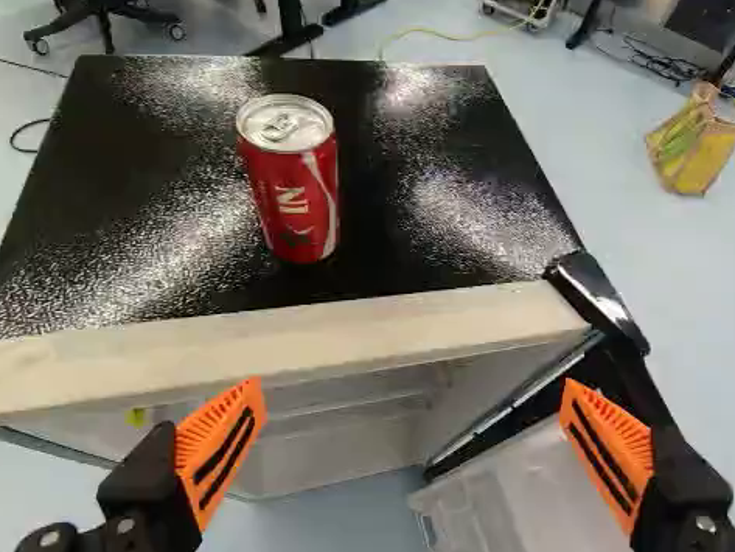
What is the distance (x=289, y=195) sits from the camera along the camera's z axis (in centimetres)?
25.9

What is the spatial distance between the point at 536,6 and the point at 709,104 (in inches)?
47.66

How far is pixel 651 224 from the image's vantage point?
1.528 m

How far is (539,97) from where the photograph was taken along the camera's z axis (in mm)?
2029

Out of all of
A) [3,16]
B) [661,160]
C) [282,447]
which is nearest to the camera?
[282,447]

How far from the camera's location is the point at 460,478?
0.464 m

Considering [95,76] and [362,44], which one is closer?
[95,76]

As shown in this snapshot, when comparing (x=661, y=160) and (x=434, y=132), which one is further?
(x=661, y=160)

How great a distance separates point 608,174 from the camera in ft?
5.566

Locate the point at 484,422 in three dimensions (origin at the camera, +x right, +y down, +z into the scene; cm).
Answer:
(17.9, 22.5, 54.0)

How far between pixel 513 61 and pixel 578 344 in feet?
7.969

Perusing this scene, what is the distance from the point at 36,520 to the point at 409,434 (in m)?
0.839

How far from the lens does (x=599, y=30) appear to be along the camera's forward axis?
2617mm

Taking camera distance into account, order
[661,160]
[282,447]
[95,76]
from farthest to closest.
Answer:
1. [661,160]
2. [282,447]
3. [95,76]

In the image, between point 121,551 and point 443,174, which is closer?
point 121,551

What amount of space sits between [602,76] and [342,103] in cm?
254.6

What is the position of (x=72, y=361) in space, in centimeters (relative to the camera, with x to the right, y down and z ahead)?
(-18.3, 5.4, 25.0)

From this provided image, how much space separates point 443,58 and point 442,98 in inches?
78.58

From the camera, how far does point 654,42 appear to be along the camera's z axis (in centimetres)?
250.3

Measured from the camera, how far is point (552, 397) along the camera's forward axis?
1.161 ft

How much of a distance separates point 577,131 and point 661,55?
1377mm

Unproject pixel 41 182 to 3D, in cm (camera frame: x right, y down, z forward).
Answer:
(-26.4, -7.4, 33.9)

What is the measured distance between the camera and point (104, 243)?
0.308 m
